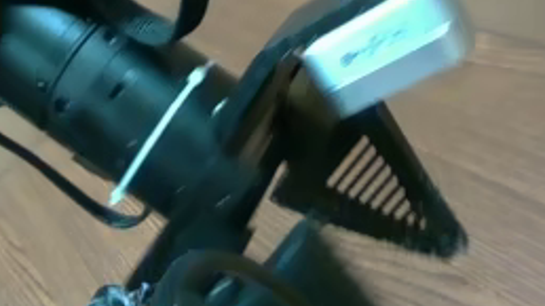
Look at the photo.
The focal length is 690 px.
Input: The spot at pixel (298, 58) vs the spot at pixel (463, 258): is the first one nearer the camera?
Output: yes
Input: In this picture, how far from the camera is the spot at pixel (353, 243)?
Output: 66 centimetres
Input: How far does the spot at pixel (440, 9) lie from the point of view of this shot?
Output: 19 centimetres
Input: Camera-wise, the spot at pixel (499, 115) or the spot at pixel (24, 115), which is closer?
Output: the spot at pixel (24, 115)
